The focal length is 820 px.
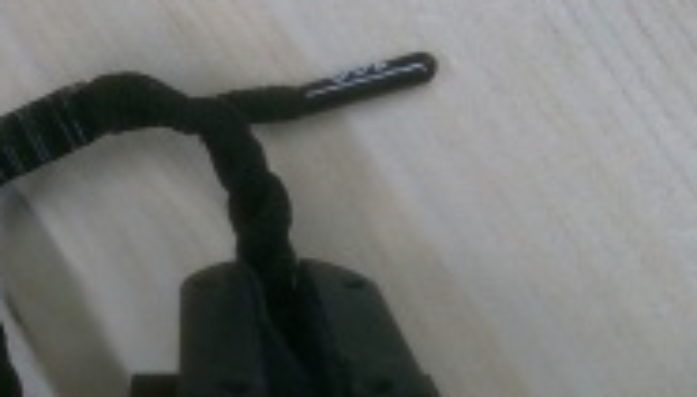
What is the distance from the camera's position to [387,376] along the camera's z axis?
0.230 ft

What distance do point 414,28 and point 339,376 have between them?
6.0 cm

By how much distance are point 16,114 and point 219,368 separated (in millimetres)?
44

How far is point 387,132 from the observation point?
0.117 meters

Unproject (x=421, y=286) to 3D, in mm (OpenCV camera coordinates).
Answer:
(10, 13, 118)

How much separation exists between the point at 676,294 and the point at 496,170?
2.9 cm

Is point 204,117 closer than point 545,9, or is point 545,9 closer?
point 204,117

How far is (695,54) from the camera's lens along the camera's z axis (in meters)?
0.117

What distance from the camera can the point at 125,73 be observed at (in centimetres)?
11.6

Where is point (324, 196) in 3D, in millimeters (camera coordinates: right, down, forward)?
(-4, 0, 117)

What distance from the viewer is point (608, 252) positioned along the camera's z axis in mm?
118

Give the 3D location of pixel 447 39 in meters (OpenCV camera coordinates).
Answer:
(0.013, -0.021, 0.116)

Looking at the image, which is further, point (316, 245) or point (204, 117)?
point (316, 245)

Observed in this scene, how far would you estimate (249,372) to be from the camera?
73mm

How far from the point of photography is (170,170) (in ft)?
0.383

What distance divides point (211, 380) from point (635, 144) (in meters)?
0.072

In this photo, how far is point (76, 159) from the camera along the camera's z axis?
0.382ft

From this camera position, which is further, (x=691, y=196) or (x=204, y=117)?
(x=691, y=196)

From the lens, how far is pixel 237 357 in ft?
0.246

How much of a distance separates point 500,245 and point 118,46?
61mm
